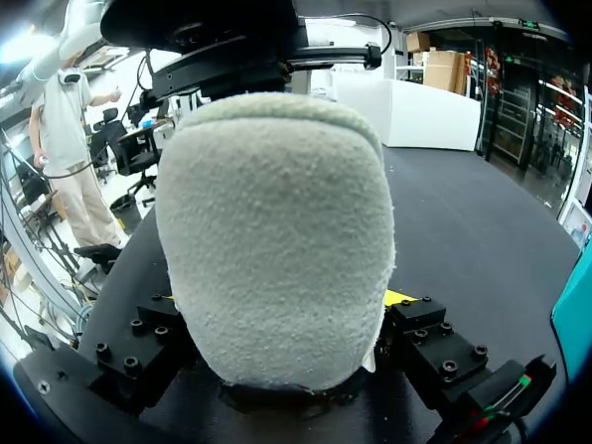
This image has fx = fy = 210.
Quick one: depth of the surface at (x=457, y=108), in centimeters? 32.5 cm
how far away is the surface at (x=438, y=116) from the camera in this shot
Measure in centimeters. 33.9 cm
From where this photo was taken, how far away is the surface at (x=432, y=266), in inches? 5.6 in
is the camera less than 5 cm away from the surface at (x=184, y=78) No
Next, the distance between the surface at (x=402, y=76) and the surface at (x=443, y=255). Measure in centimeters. 529.8 cm
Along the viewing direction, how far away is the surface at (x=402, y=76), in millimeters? 3522 mm
